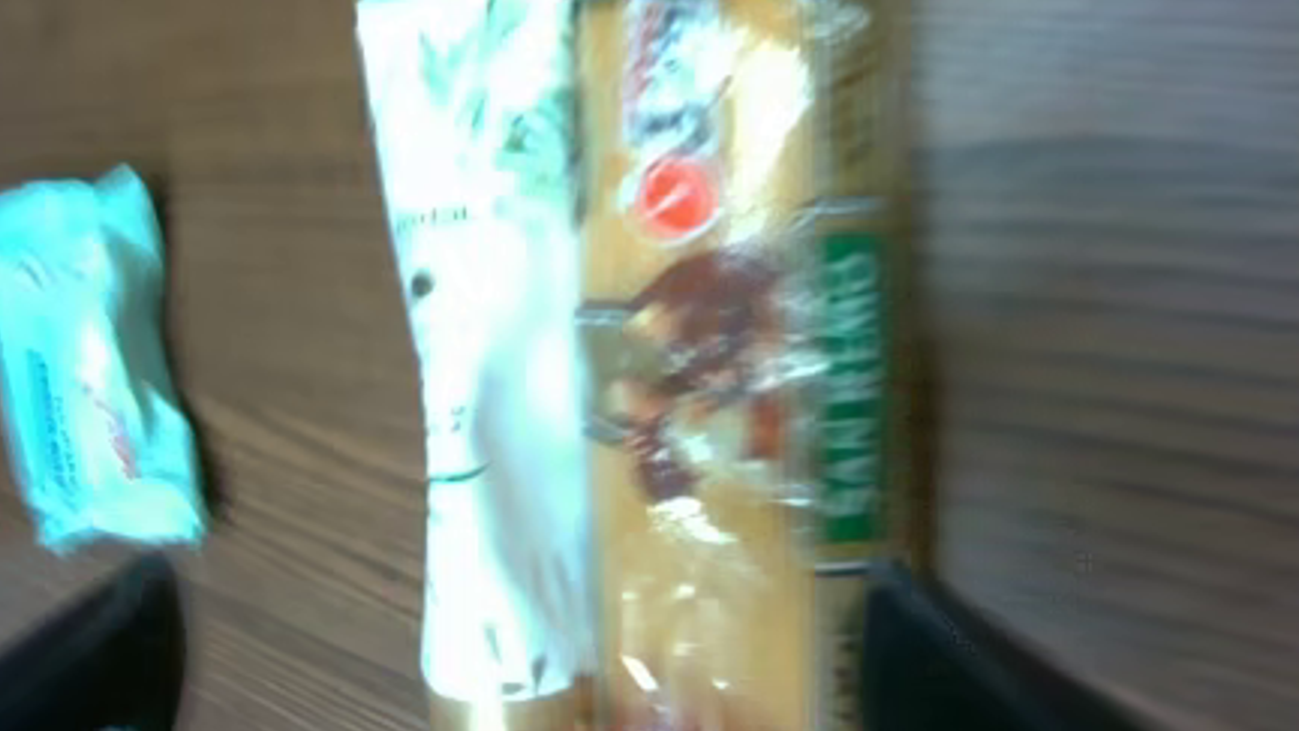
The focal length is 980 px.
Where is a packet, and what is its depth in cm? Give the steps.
Location: (67, 254)
Edges: (56, 183), (112, 536)
Size in pixels = √((112 − 56)² + (536 − 183)²) = 357 px
Actual size ≈ 12.5 cm
Depth = focal length × actual size / size in pixels = 980 × 12.5 / 357 = 34.3 cm
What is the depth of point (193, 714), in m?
0.354
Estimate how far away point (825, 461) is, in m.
0.205
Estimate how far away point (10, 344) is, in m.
0.337
